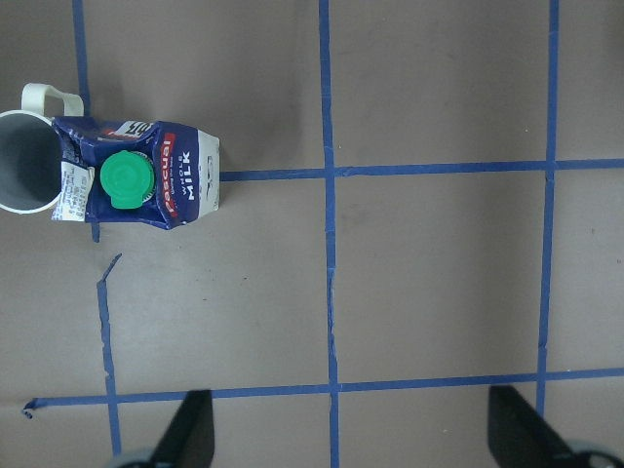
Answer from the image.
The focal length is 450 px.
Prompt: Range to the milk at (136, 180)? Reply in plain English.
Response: The milk at (136, 180) appears at a camera distance of 279mm.

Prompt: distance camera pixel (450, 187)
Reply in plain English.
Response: Pixel (450, 187) has a depth from the camera of 485mm.

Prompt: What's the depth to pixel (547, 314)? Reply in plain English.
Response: From the viewpoint of this photo, pixel (547, 314) is 509mm away.

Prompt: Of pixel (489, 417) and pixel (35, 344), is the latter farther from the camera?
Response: yes

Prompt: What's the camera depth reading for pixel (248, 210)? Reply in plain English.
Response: The camera depth at pixel (248, 210) is 478mm.

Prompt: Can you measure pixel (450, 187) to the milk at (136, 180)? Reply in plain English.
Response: Pixel (450, 187) and the milk at (136, 180) sit about 328mm from each other.

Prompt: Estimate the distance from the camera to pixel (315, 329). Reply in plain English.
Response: The distance between the camera and pixel (315, 329) comes out to 499mm.

